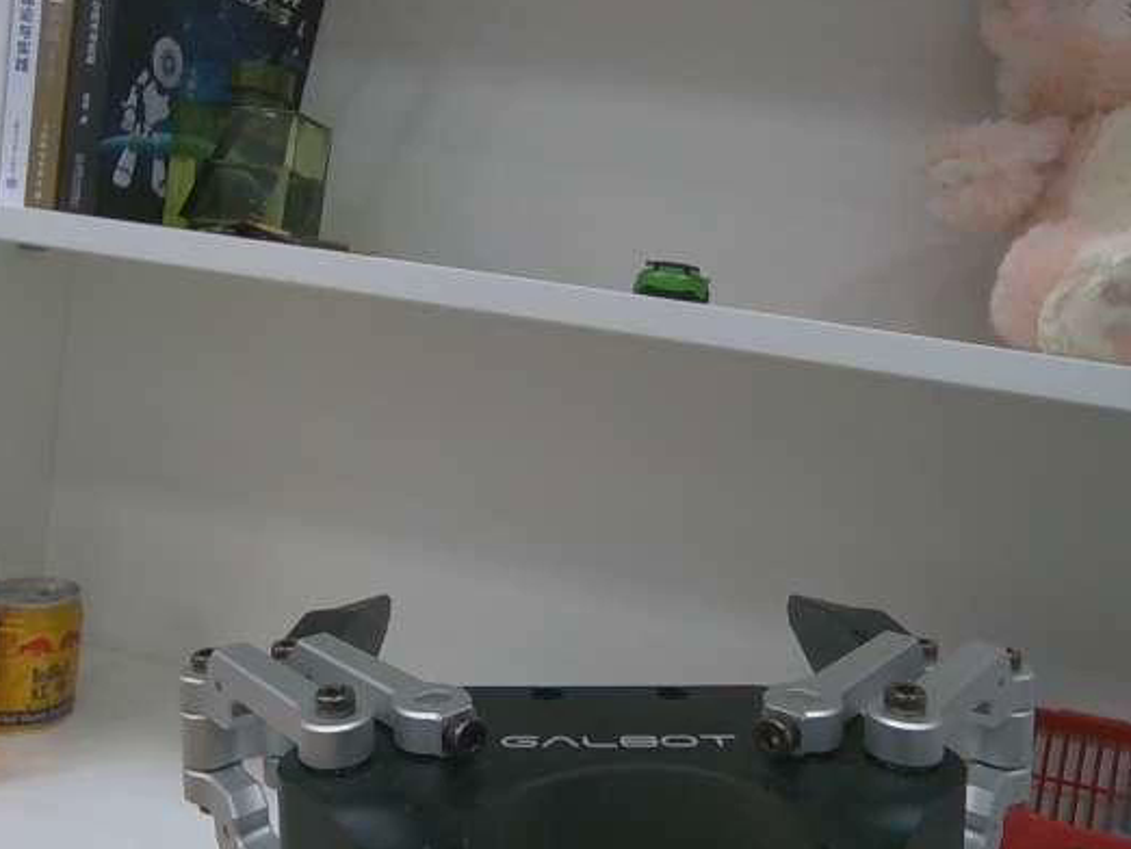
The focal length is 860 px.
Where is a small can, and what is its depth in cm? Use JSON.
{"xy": [35, 659], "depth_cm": 56.6}
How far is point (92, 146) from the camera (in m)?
0.484
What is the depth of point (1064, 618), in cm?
59.0
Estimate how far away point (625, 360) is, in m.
0.627
